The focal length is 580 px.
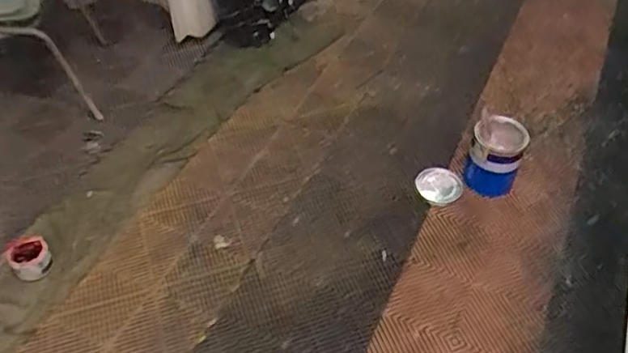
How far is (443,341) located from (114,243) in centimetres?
100.2

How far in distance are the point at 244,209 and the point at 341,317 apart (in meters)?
0.471

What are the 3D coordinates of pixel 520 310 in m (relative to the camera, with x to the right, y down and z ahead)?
(0.567, 0.367, 1.597)

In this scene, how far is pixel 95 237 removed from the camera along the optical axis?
179.5 cm

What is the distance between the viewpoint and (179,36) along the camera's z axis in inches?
93.23

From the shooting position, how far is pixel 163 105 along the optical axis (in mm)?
2302

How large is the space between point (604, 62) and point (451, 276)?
48.03 inches

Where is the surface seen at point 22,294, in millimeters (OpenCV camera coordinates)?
(-817, 330, 1632)

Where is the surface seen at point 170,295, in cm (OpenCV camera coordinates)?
(-40.5, 33.6, 164.3)

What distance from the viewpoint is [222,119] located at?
7.051 feet

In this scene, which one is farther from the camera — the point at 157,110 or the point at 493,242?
the point at 157,110

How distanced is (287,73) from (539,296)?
123.6 cm

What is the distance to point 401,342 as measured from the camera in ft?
5.083

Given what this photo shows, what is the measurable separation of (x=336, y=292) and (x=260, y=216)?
13.69 inches

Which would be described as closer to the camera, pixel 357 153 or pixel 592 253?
pixel 592 253

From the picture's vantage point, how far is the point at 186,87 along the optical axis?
232.2 centimetres

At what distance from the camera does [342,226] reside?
1806 mm

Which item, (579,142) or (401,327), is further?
(579,142)

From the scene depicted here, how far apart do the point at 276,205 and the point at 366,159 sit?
36.0 cm

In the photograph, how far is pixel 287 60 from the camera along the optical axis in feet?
7.645

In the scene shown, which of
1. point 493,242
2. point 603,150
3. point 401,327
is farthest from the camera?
point 603,150

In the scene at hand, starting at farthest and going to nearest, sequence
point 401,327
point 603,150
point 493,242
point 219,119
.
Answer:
1. point 219,119
2. point 603,150
3. point 493,242
4. point 401,327

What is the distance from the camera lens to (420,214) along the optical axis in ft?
6.007
